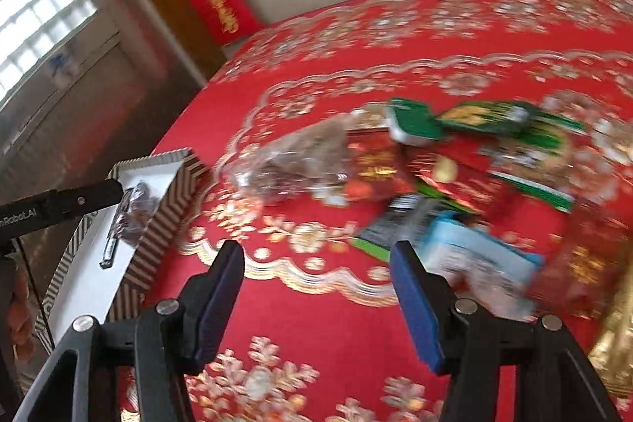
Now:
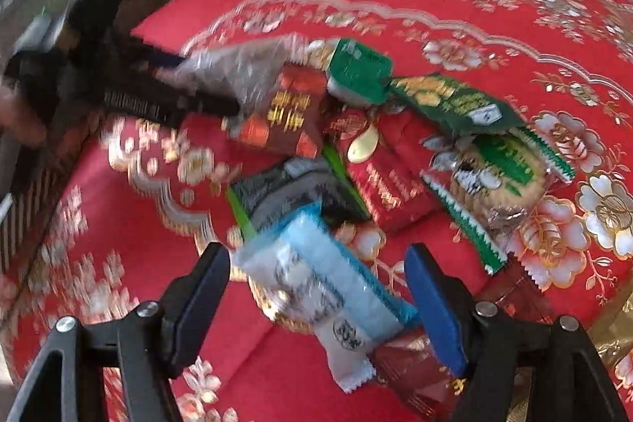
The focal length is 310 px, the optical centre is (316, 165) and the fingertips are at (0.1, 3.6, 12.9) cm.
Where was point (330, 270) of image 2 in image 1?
[480, 248]
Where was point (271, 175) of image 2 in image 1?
[390, 215]
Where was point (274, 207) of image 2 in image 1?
[410, 233]
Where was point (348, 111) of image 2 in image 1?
[416, 151]
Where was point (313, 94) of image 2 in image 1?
[388, 147]
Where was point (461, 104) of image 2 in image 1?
[499, 114]
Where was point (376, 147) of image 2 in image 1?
[457, 166]
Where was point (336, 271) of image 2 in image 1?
[483, 247]
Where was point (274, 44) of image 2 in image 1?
[332, 122]
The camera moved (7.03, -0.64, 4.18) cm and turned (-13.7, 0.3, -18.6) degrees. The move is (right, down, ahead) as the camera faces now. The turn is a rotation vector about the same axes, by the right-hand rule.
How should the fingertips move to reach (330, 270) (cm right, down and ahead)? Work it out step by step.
Same point in image 1: (480, 248)
Lens distortion: too large to triangulate
Depth: about 11.8 cm
Right of the camera: about 0.6 cm
Down from the camera: about 4.2 cm
From the fingertips = (right, down, depth) - fingertips = (0.6, 4.2, 11.8) - (0.1, 3.6, 12.9) = (0.5, 0.6, -1.1) cm
Between the fingers? yes
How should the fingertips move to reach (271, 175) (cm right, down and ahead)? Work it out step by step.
Same point in image 1: (390, 215)
Lens distortion: small
With the camera's turn undone = (390, 215) rotated by (13.7, -0.3, 18.6) degrees = (379, 162)
Parallax in x = 379 - 271 = 108 px
Pixels from centre = 379 - 316 = 63 px
Depth = (focal length * move right - pixels from centre * move ahead) / parallax = (310 * 7.03 - 63 * 4.18) / 108 = (2179.3 - 263.34) / 108 = 1915.96 / 108 = 17.7 cm
Right of the camera = (x - centre x) * depth / focal length = (271 - 316) * 17.7 / 310 = -2.6 cm
Down from the camera = (y - centre y) * depth / focal length = (175 - 165) * 17.7 / 310 = 0.6 cm
From the fingertips = (right, down, depth) - fingertips = (-2.6, 0.6, 17.7) - (0.1, 3.6, 12.9) = (-2.7, -3.0, 4.8) cm
Between the fingers? no
